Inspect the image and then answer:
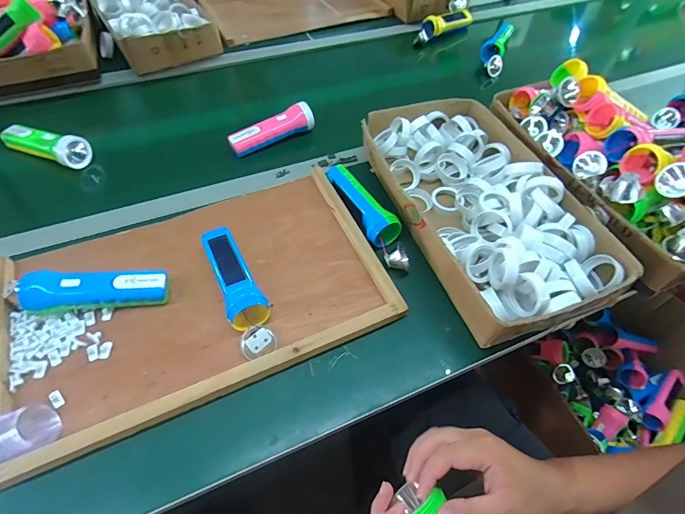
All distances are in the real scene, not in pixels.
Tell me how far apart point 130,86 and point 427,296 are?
0.819 metres

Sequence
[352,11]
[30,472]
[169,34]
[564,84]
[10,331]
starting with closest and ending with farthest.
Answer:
[30,472], [10,331], [564,84], [169,34], [352,11]

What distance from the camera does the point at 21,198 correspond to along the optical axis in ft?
2.939

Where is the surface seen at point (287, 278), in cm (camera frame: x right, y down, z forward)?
(-7.7, 3.0, 53.5)

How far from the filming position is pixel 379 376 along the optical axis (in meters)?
0.467

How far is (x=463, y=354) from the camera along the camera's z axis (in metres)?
0.485

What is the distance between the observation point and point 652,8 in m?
1.307

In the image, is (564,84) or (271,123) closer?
(564,84)

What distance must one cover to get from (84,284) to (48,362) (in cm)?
9.6

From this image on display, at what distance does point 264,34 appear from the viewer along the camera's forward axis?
39.42 inches

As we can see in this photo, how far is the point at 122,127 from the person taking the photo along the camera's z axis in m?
0.906

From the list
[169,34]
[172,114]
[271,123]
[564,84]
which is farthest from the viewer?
[172,114]

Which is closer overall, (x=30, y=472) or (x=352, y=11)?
(x=30, y=472)

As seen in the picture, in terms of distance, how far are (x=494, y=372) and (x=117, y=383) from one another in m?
0.649

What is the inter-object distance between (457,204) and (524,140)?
0.173 meters

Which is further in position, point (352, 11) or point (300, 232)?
point (352, 11)

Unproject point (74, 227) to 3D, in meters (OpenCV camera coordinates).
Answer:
(-0.421, -0.047, 0.604)

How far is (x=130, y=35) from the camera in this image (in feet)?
2.679

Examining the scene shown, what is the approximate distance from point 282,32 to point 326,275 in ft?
2.690

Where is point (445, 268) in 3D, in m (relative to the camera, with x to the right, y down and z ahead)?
(0.133, 0.015, 0.496)

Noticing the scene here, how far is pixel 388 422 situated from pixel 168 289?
0.357m

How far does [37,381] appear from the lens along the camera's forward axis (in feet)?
1.434

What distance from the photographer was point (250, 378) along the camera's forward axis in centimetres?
44.0
